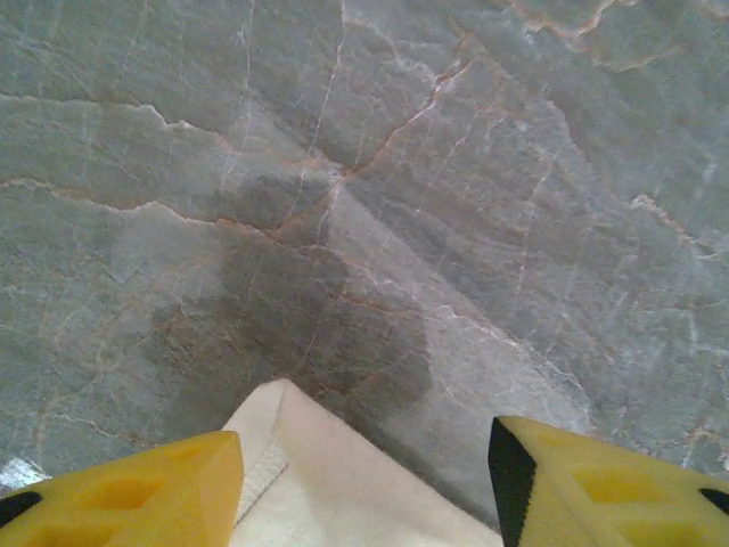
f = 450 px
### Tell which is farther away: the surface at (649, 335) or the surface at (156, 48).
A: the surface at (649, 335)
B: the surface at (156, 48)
A

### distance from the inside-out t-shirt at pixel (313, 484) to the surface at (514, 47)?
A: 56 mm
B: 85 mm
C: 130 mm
C

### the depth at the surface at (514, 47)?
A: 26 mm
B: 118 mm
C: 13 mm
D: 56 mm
B

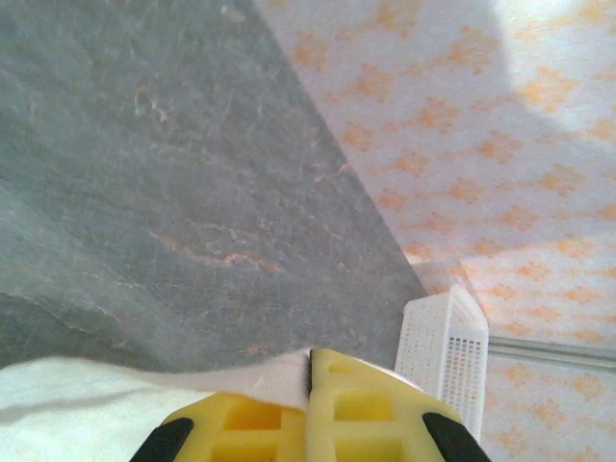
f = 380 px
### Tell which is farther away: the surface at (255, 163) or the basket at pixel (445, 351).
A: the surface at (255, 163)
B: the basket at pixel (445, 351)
B

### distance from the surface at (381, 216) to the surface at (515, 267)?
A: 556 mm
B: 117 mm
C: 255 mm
C

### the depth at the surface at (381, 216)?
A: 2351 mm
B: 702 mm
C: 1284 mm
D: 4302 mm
B

